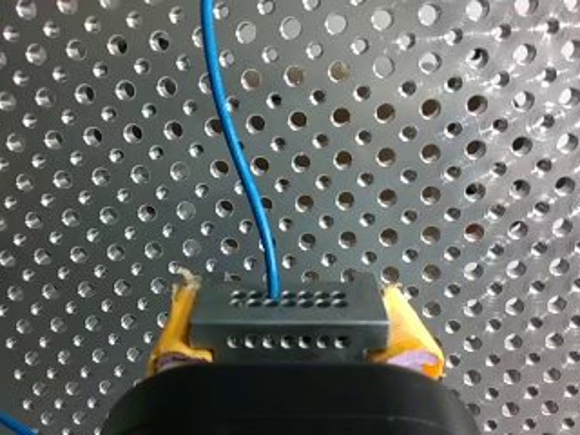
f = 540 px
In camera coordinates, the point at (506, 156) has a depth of 25.5 centimetres.
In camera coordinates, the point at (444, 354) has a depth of 28.4 centimetres.
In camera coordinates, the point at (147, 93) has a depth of 25.7 centimetres.
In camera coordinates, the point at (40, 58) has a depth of 25.8 centimetres.
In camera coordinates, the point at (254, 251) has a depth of 27.7 centimetres.
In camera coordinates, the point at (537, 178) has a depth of 25.7 centimetres.
